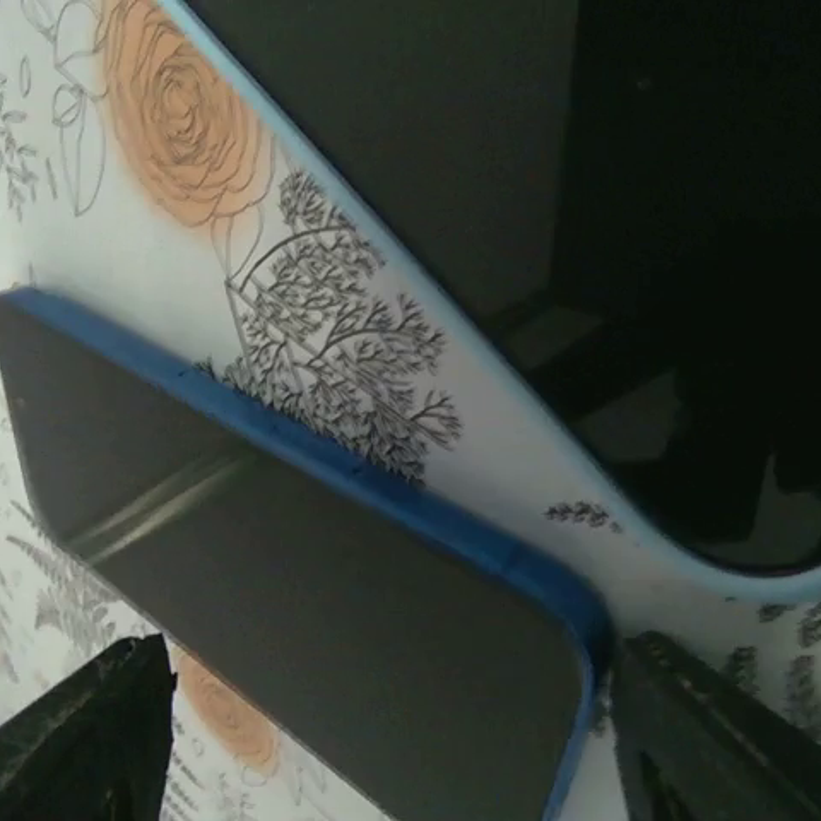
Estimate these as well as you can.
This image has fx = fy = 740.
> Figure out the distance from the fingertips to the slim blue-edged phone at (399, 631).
Approx. 1.8 centimetres
